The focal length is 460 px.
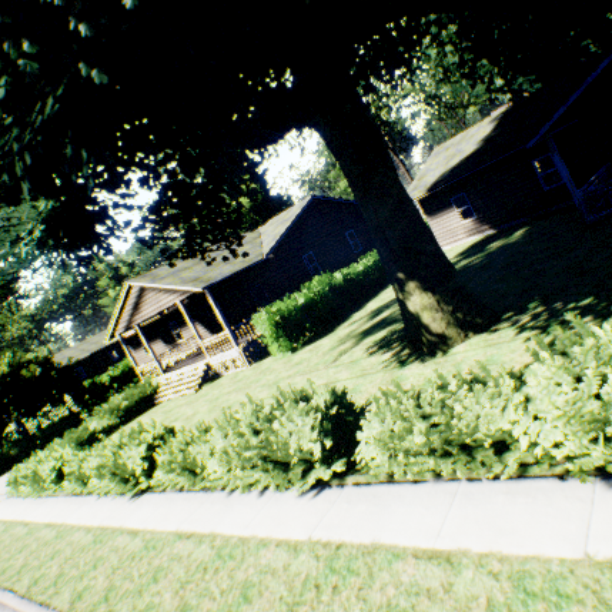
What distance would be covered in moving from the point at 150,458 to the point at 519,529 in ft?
34.9

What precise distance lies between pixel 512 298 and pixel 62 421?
1377 inches

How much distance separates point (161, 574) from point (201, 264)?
1873cm

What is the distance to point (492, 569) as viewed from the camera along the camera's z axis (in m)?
4.97

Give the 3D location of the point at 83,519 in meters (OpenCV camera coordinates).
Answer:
(-6.08, 5.81, 14.06)

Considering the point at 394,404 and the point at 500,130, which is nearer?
the point at 394,404

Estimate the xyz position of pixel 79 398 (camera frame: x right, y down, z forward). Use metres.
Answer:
(-17.09, 6.77, 37.63)

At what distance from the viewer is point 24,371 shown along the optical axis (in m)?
34.4

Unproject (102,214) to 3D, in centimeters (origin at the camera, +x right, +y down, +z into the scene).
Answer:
(-505, -235, 1173)

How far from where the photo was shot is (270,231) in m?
28.9

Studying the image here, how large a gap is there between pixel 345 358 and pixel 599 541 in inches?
445

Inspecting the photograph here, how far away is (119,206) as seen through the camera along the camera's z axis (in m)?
14.4

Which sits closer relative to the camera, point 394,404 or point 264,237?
point 394,404

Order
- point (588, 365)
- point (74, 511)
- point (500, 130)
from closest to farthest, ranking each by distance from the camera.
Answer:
point (588, 365)
point (74, 511)
point (500, 130)

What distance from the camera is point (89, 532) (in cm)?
1278

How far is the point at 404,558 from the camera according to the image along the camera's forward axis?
19.1ft

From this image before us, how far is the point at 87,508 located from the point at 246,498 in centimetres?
759

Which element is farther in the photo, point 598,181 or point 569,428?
point 598,181

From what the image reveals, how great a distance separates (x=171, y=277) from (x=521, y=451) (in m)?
21.3

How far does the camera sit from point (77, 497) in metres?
16.7

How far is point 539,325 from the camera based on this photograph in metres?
9.96

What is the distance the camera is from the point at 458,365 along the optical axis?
10.3 metres

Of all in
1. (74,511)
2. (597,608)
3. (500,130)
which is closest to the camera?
(597,608)
